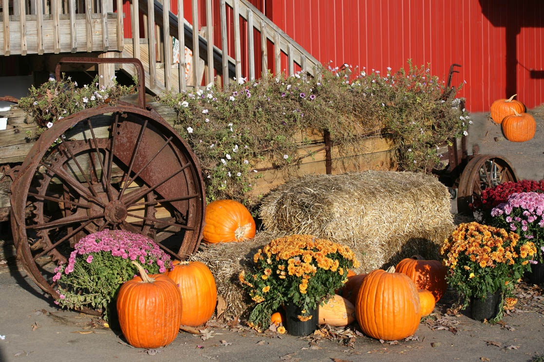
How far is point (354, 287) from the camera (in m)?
4.621
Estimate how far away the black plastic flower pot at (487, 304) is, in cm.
439.5
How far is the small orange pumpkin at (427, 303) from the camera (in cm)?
442.2
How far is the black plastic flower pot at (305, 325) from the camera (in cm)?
411.3
